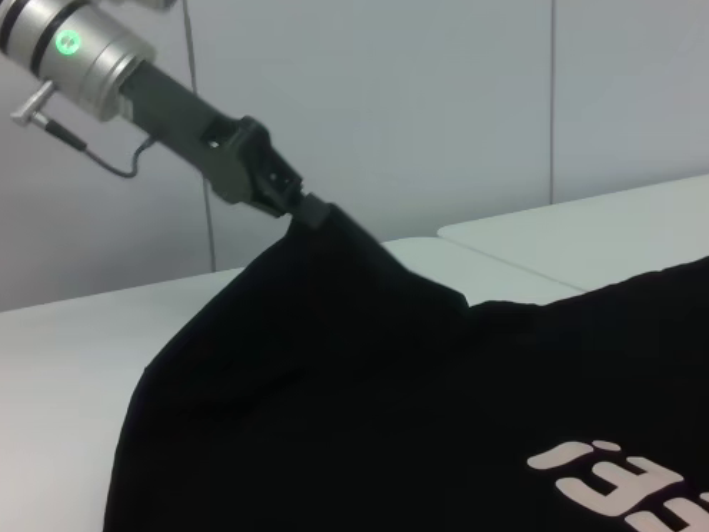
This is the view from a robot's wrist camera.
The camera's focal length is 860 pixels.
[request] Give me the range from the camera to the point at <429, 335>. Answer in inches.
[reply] 22.2
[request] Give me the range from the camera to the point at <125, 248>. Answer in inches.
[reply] 32.9
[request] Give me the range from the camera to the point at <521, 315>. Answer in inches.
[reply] 23.8
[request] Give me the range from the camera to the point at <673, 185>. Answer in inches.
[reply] 40.6
